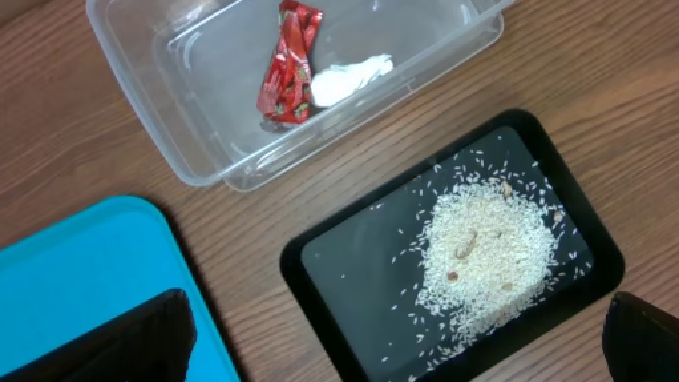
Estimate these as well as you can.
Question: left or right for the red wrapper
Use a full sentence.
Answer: For alignment with the red wrapper, the direction of travel is left.

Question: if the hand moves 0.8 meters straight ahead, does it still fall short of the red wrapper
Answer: No.

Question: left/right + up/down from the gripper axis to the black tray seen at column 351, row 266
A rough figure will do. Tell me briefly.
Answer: Go 0.05 meters left and 0.20 meters down.

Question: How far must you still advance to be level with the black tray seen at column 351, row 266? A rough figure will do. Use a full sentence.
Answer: Measured along the approach axis, the fingertips are short of the black tray by 0.27 meters.

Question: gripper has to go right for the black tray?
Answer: No.

